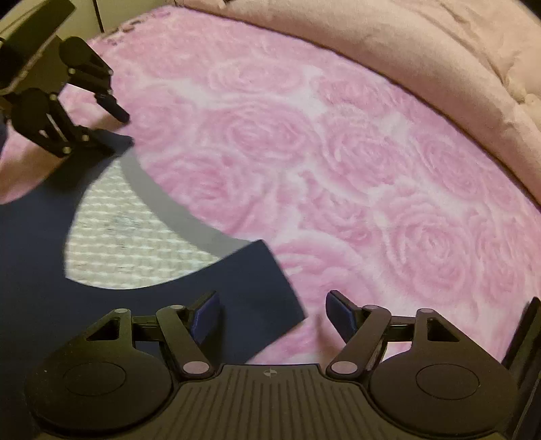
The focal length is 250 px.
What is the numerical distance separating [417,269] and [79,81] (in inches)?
15.11

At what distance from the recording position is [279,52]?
0.331m

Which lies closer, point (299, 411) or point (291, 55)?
point (299, 411)

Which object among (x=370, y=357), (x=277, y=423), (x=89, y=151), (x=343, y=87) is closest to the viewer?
(x=277, y=423)

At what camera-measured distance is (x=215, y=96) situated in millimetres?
273

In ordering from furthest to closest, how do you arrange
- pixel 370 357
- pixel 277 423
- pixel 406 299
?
pixel 406 299, pixel 370 357, pixel 277 423

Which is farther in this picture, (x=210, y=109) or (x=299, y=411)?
(x=210, y=109)

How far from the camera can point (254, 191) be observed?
21.5 cm

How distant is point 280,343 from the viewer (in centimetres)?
16.3

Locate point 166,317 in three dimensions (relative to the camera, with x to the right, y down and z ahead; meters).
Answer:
(-0.035, 0.033, 0.081)

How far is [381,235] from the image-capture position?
0.202 m

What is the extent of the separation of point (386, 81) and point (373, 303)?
1.115 ft

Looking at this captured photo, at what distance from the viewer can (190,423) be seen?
3.6 cm

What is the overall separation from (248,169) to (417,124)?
0.249m

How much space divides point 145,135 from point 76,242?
0.137m

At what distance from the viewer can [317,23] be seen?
1.034 ft

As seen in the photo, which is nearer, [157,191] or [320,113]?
[157,191]

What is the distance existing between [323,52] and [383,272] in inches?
14.36

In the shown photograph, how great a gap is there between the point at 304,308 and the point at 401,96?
33.9cm

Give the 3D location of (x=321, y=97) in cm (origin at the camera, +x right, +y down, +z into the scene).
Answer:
(7.3, -16.3, 28.0)

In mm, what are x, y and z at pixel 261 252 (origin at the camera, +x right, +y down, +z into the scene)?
(-2, 21, 192)

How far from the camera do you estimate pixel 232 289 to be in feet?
0.588

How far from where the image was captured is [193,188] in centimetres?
21.5
